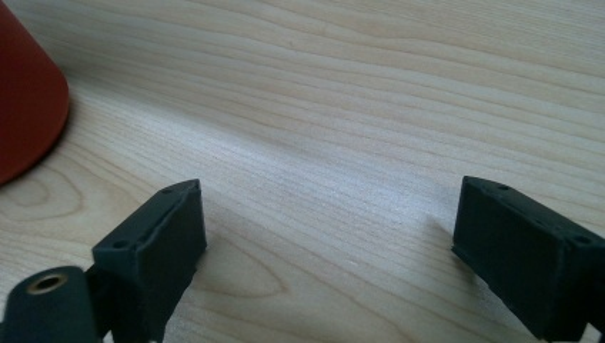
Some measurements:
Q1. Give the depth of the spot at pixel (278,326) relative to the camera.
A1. About 9.0 centimeters from the camera.

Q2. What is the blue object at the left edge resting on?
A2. The object at the left edge is red, not blue, and it rests on a light wood-grain surface.

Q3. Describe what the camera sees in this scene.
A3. The view looks down at a light wooden surface with visible grain. Two dark gripper fingers reach in from the lower left and lower right, with nothing held between them. Part of a red, rounded object shows at the upper left edge.

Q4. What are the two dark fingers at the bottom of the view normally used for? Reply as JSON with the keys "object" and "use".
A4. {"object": "gripper fingers", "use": "grasping and holding objects"}

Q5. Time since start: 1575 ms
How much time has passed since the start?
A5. 1575 ms have passed since the start.

